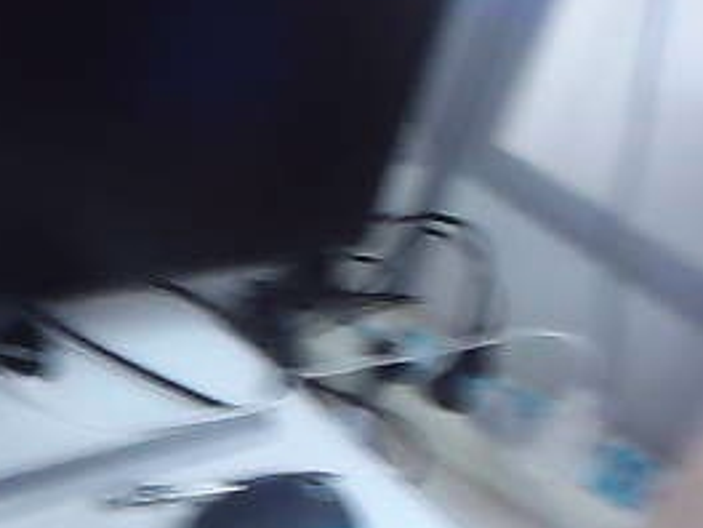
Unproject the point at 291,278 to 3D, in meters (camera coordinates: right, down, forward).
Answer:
(-0.044, 0.011, 0.892)

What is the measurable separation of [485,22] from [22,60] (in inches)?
18.39

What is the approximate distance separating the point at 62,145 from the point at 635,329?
0.470 meters

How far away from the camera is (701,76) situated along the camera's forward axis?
2.659 feet

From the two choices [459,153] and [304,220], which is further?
[459,153]

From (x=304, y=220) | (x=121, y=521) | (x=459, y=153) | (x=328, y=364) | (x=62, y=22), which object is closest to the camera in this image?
(x=62, y=22)

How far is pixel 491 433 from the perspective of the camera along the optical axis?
0.830m

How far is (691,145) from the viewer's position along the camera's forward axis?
82.4cm

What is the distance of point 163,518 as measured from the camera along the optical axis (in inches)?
24.64

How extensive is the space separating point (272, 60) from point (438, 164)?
0.365m

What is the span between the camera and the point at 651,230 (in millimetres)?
855

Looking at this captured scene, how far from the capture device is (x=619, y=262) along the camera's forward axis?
876 mm

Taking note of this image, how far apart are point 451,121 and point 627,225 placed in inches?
6.52

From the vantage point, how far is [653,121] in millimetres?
841

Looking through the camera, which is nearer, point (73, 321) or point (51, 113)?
point (51, 113)

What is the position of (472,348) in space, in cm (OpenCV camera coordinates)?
(8.6, 5.9, 86.8)

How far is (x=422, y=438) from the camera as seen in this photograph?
0.839 m

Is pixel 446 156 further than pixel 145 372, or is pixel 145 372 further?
pixel 446 156

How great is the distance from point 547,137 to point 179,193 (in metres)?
0.368

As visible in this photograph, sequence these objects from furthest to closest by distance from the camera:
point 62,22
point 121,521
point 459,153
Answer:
point 459,153
point 121,521
point 62,22

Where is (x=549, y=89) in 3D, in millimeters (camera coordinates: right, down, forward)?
(147, -129, 895)

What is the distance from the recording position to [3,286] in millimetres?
588

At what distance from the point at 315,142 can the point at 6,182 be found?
188 mm
